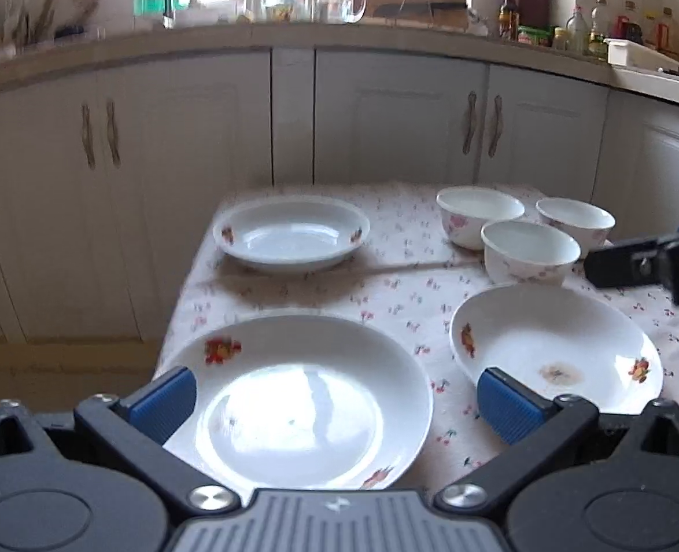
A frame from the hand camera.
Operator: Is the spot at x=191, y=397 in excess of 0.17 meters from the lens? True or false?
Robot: False
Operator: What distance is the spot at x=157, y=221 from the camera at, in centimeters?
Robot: 90.1
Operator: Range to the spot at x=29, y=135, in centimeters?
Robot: 74.1
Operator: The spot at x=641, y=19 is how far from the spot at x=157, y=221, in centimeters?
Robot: 158.0
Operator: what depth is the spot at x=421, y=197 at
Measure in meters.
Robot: 0.679
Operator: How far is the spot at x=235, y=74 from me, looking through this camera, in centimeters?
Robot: 77.7
